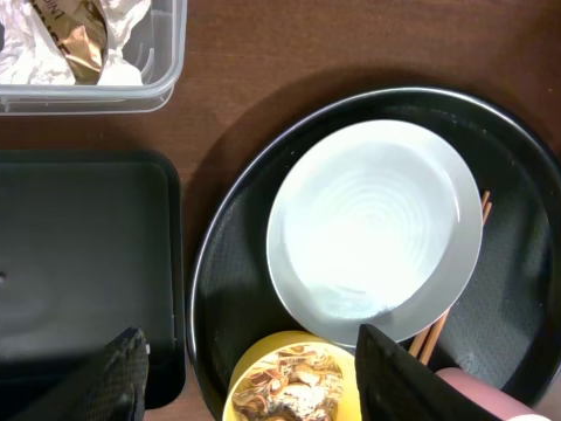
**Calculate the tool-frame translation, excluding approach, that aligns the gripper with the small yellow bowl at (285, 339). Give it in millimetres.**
right by 25; down by 153

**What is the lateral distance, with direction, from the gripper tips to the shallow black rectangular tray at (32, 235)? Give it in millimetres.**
left by 162

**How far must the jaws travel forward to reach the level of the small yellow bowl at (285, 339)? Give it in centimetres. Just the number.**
15.6

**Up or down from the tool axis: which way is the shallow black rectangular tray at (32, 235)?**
down

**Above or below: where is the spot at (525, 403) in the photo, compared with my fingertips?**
below

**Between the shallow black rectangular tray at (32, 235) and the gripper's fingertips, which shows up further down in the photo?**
the gripper's fingertips

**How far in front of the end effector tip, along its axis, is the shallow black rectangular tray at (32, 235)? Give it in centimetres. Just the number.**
16.7

